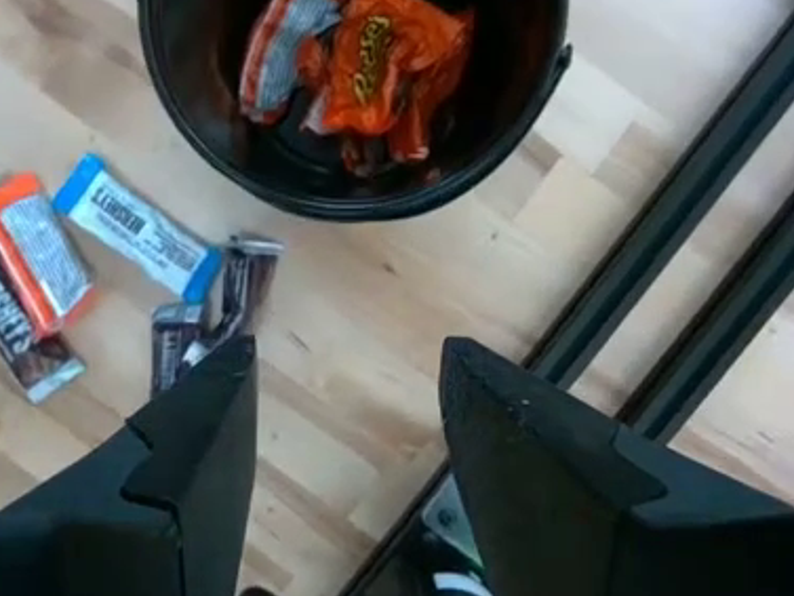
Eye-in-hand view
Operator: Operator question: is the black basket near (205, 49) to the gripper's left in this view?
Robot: yes
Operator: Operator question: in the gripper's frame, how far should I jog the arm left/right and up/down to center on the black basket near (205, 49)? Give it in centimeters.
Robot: left 5.4 centimeters, up 3.6 centimeters
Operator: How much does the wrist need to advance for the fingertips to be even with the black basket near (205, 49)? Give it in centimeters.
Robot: roughly 22.1 centimeters
